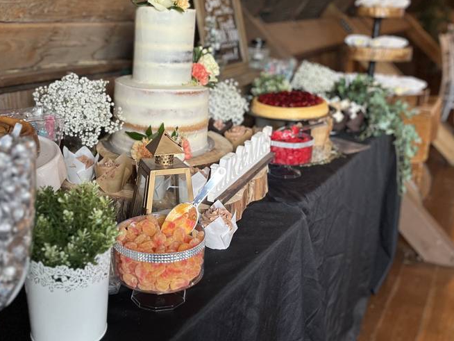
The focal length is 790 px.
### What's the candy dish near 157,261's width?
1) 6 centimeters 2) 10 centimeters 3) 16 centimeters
3)

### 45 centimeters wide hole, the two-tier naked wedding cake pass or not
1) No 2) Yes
2)

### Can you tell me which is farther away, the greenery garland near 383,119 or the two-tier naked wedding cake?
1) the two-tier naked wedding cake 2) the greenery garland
2)

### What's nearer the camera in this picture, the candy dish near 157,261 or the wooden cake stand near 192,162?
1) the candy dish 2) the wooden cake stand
1)

